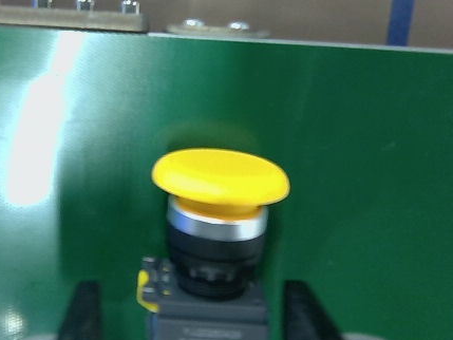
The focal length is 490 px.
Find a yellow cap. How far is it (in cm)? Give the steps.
Position in the image: (224, 184)
Edge pixels: (152, 175), (288, 191)
Size in the image = sqrt((288 - 152)^2 + (191 - 175)^2) = 137 px
Actual size ≈ 4.4 cm
Distance from the camera = focal length * actual size / size in the image = 490 * 4.4 / 137 = 15.7 cm
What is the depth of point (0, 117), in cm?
16.1
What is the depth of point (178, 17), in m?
0.22
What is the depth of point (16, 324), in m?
0.17
